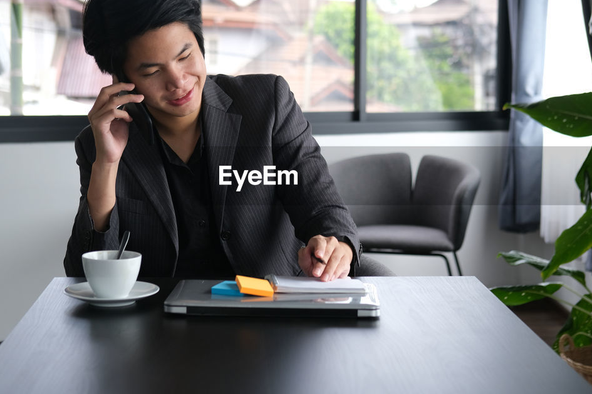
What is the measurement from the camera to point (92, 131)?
1.80 meters

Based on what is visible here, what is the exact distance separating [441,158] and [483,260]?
780mm

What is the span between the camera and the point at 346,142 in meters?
3.93

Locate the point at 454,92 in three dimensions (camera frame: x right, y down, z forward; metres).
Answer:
(0.91, -0.60, 4.19)

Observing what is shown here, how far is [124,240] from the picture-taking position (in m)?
1.35

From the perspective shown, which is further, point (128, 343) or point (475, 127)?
point (475, 127)

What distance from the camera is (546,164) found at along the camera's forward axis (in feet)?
12.1

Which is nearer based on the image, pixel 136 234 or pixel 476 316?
pixel 476 316

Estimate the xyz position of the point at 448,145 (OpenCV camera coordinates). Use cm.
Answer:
(85, -29, 407)

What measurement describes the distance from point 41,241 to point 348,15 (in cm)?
197

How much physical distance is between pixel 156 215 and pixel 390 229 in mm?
1880

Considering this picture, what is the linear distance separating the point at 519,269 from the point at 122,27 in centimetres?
312

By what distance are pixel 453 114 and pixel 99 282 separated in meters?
3.17

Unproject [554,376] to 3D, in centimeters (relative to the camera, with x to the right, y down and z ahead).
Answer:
(34, 24, 97)

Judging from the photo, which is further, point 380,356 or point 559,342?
point 559,342

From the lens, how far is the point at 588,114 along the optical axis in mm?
2152

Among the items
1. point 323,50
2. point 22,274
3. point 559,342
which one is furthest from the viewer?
point 323,50

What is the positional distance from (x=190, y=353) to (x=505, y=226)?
3154 mm

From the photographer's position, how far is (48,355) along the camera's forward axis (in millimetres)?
1075

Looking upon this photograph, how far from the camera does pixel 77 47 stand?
11.7ft

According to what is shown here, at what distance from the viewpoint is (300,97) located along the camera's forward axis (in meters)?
4.03

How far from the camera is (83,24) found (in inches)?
71.6

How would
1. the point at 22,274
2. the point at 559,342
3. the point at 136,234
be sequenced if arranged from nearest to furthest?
the point at 136,234, the point at 559,342, the point at 22,274
